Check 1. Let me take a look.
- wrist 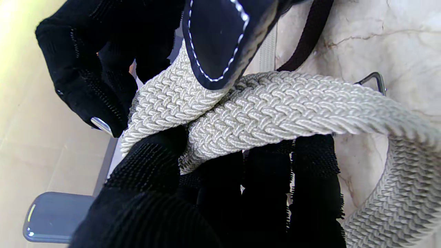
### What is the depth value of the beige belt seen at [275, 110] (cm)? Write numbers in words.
Eight centimetres

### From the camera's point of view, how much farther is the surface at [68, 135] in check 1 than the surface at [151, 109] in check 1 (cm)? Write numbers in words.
Thirty-one centimetres

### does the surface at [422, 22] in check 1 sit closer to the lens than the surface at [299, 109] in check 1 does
Nope

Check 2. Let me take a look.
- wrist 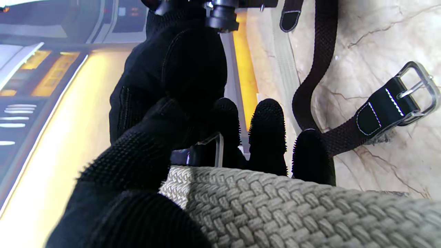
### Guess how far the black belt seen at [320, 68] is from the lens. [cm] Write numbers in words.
Twenty-five centimetres

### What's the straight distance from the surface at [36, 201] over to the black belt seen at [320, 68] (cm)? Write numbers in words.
Sixty-two centimetres

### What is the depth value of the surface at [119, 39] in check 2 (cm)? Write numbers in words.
Seventy-six centimetres

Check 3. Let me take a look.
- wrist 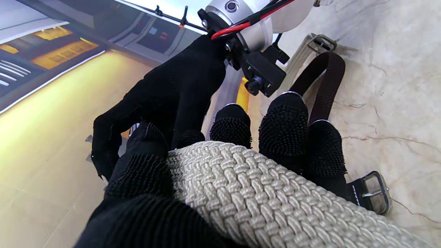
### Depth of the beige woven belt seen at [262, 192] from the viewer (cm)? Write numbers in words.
Six centimetres

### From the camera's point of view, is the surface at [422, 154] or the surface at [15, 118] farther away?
The surface at [15, 118]

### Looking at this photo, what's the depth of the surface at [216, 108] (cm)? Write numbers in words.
Seventy-seven centimetres

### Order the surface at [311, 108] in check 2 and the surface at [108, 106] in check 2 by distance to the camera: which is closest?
The surface at [311, 108] in check 2

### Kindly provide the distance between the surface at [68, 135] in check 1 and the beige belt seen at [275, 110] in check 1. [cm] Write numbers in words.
Forty-six centimetres

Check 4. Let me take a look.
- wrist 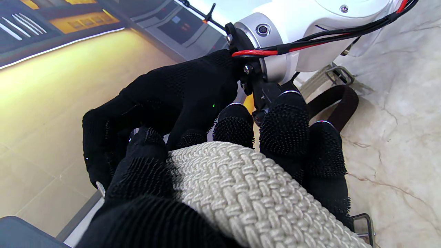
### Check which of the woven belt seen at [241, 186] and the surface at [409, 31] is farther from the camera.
The surface at [409, 31]

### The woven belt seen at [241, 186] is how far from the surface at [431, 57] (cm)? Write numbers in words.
Thirty-two centimetres

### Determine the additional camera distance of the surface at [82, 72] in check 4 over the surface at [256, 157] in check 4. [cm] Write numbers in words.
Forty-five centimetres

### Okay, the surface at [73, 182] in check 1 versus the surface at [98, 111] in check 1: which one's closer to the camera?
The surface at [98, 111] in check 1

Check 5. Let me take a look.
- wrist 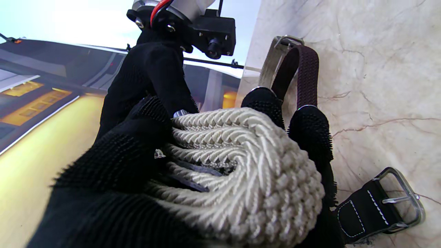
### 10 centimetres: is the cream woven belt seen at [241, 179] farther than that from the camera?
Nope

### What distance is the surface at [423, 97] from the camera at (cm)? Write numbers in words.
Thirteen centimetres

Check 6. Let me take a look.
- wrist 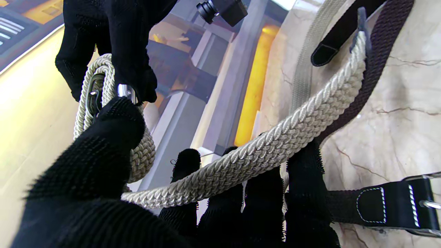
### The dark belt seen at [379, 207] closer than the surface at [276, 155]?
Nope

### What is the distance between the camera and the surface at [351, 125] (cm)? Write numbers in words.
Twenty-two centimetres

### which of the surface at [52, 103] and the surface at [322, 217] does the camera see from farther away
The surface at [52, 103]

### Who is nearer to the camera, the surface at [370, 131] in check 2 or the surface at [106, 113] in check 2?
The surface at [370, 131] in check 2

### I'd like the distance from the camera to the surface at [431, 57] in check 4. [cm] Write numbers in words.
Twenty-two centimetres

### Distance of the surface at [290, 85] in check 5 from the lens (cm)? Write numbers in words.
Thirty-five centimetres

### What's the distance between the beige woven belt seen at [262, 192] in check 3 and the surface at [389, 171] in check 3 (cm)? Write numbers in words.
Eighteen centimetres

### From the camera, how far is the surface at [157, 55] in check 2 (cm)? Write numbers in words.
Twelve centimetres

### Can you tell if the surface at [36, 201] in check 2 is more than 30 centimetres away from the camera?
Yep

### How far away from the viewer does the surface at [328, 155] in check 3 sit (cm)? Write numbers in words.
Ten centimetres

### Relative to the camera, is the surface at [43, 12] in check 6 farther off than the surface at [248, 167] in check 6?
Yep

